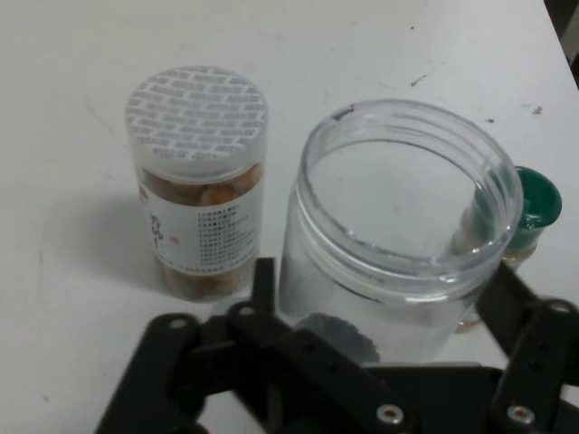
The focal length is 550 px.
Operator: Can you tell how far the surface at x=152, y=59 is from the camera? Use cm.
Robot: I'd estimate 45.4 cm.
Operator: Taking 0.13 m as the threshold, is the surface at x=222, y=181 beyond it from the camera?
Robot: yep
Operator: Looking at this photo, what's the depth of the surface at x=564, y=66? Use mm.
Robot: 495 mm from the camera.
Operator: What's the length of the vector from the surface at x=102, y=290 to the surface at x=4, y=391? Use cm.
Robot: About 7.1 cm apart.
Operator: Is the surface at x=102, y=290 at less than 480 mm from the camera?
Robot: yep
